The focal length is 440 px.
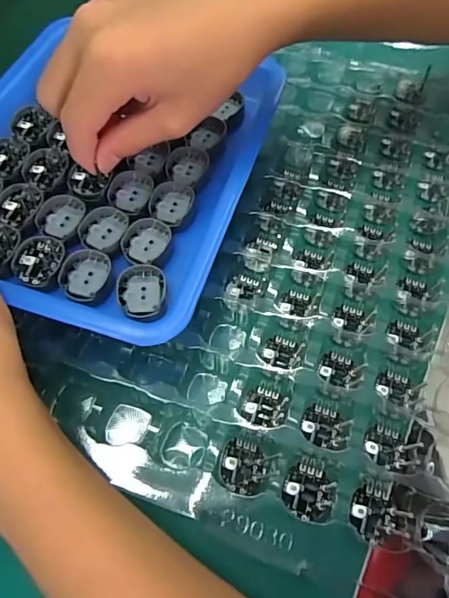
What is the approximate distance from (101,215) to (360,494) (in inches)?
7.93

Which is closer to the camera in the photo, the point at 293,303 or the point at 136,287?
the point at 136,287

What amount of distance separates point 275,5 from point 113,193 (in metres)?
0.133

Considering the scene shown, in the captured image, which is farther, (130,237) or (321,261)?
(321,261)

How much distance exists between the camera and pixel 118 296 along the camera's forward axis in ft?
0.768

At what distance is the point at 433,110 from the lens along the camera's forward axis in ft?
1.080

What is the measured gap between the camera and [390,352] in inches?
9.70

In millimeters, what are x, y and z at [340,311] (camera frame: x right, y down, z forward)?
(69, 7, 259)

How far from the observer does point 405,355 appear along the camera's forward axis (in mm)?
246

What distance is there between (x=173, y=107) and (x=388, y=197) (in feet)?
0.536

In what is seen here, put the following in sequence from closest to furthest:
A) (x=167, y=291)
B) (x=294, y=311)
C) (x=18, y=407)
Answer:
(x=18, y=407) < (x=167, y=291) < (x=294, y=311)

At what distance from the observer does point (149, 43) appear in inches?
7.46

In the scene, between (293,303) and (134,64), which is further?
(293,303)

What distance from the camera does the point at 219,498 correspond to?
215 millimetres

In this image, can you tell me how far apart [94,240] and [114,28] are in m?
0.107

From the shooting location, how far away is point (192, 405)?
0.778ft

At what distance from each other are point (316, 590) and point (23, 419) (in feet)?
0.477

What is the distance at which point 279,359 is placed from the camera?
0.248 metres

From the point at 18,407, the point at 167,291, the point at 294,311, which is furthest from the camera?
the point at 294,311

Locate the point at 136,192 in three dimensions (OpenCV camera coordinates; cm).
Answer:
(-5.2, -6.4, 26.6)

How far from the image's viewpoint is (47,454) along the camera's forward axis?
0.561ft

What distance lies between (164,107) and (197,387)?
0.145 m

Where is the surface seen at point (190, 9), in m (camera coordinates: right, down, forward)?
(-0.015, -0.129, 0.194)
